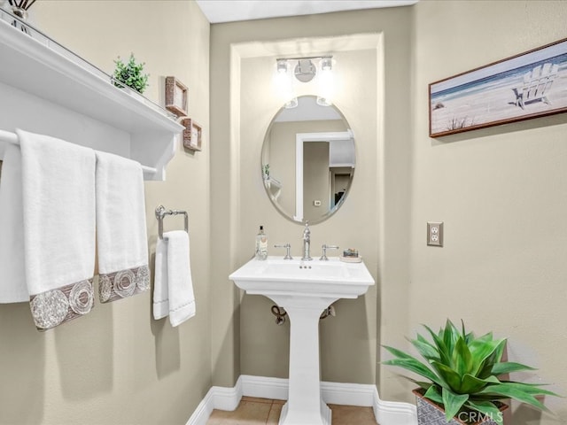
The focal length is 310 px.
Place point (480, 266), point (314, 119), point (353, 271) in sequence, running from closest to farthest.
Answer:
point (480, 266)
point (353, 271)
point (314, 119)

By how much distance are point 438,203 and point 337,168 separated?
2.16ft

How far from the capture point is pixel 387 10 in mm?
1841

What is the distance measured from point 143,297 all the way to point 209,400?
3.36ft

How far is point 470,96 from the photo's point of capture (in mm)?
1487

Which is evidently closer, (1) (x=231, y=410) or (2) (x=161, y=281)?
(2) (x=161, y=281)

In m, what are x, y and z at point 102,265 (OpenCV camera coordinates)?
(-0.48, 0.14, 0.81)

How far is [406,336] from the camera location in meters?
1.80

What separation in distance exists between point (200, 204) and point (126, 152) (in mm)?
722

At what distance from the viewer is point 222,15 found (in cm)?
191

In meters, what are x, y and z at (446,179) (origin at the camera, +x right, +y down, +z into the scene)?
(0.87, -0.18, 1.63)

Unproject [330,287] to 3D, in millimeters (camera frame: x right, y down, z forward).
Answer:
(226, 363, 1484)

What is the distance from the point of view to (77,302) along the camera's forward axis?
72cm

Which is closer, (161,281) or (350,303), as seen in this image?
(161,281)

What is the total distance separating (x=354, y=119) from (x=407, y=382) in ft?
5.42

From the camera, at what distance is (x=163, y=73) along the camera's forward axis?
4.67 ft

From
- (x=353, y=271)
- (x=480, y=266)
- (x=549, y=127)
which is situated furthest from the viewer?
(x=353, y=271)

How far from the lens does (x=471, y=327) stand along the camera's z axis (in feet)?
4.94

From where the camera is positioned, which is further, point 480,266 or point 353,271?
point 353,271

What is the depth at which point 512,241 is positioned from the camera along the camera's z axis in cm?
136

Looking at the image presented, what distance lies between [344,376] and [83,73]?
211cm

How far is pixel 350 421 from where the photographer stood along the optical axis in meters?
1.84

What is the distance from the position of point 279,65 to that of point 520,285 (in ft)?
5.89
